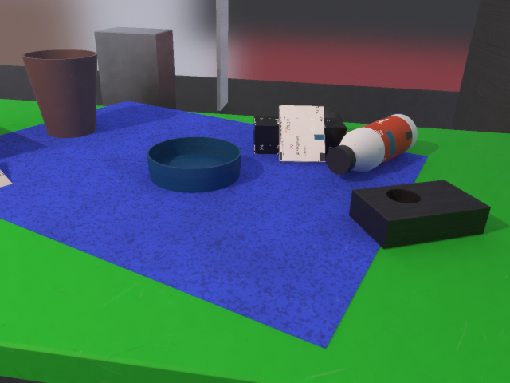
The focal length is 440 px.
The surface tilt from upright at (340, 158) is 0 deg.
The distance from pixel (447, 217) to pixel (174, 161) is 11.7 in.
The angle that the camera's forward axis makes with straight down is 65 deg.
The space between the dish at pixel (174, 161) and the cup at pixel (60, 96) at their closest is 5.9 in.
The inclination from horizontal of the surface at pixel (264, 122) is 1 deg.
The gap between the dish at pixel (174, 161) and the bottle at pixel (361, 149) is 3.7 in.
